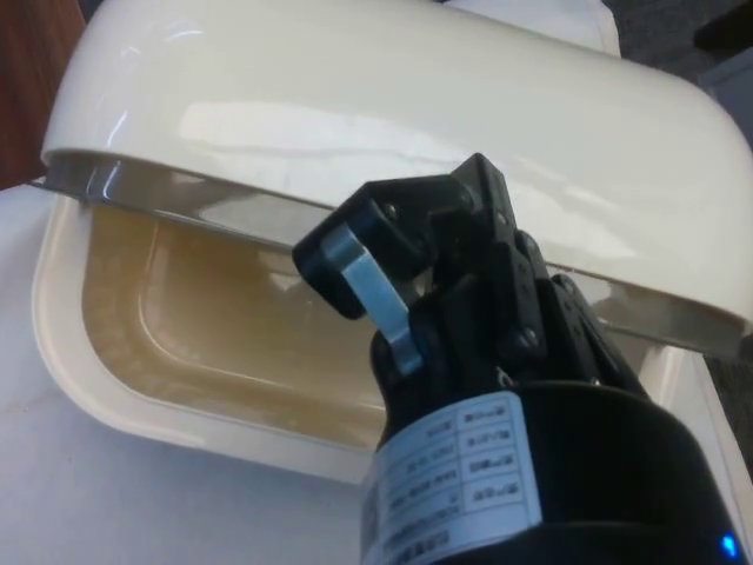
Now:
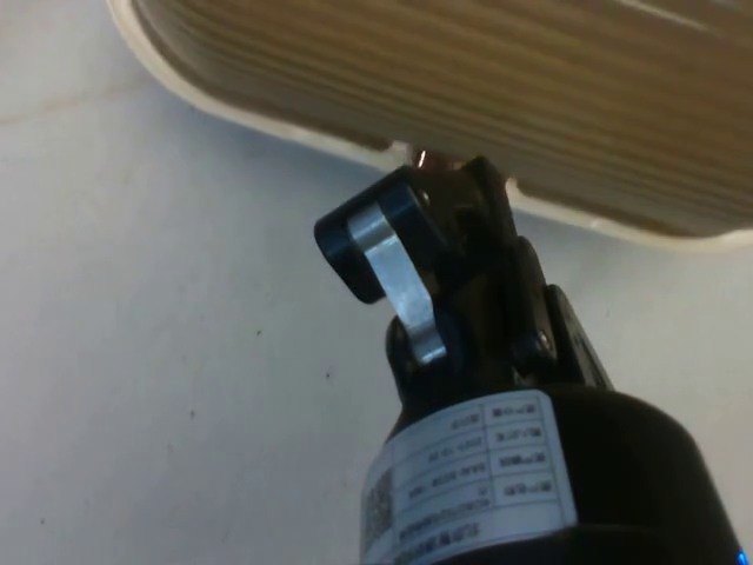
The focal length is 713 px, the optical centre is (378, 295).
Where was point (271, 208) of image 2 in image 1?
[187, 493]
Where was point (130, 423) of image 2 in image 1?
out of view
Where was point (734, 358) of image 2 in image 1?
out of view
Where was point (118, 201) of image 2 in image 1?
[41, 498]
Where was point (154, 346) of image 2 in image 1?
out of view
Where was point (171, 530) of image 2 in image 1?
out of view
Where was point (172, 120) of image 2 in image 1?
[96, 420]
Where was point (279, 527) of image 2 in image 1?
out of view
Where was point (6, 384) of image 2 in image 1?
out of view
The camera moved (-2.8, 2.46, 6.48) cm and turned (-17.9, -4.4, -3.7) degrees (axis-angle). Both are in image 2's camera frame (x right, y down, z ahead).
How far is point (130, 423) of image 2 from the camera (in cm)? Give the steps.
Same point in image 1: out of view, so can't triangulate
Depth by eye ≈ 51.3 cm
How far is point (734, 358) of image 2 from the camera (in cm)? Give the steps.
Same point in image 1: out of view, so can't triangulate
Depth by eye ≈ 50.8 cm
